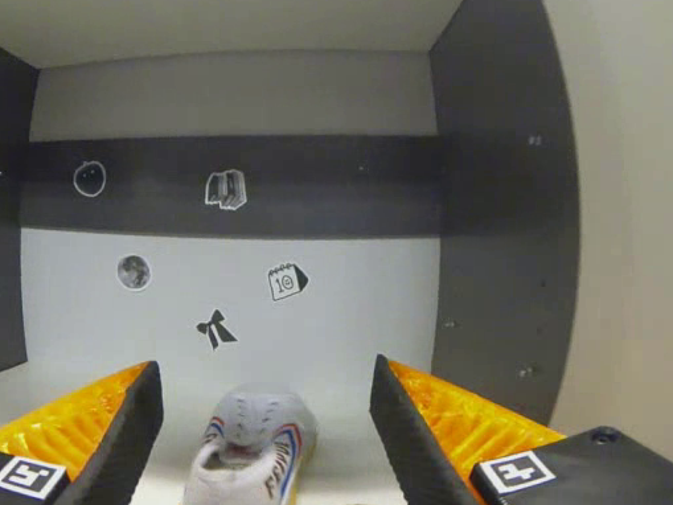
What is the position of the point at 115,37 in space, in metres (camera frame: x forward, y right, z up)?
(0.333, -0.220, 0.245)

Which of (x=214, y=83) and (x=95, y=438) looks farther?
(x=214, y=83)

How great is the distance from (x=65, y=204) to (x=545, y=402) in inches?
18.99

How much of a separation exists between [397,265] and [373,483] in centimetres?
24.5

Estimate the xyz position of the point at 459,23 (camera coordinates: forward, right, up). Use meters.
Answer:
(0.319, 0.121, 0.226)

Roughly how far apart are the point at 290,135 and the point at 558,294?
0.314 m

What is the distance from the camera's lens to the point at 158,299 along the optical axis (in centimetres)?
41.5

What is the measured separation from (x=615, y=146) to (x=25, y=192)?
0.534 m

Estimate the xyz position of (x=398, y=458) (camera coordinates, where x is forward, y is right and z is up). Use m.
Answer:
(0.117, 0.022, -0.072)

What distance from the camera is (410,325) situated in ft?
1.465

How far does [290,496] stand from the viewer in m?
0.229

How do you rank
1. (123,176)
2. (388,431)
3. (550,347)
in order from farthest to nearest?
(123,176)
(550,347)
(388,431)

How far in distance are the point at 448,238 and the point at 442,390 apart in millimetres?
303

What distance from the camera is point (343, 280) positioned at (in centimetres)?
43.4

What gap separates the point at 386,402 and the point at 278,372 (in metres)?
0.317

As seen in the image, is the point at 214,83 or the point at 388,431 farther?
the point at 214,83

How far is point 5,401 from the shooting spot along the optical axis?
0.302 meters

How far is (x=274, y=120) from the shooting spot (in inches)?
16.25

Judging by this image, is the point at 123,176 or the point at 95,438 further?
the point at 123,176

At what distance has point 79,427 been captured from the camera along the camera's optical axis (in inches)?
3.62

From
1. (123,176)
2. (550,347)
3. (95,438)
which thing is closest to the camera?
(95,438)

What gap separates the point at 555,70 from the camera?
0.186 metres

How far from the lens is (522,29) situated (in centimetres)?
21.1
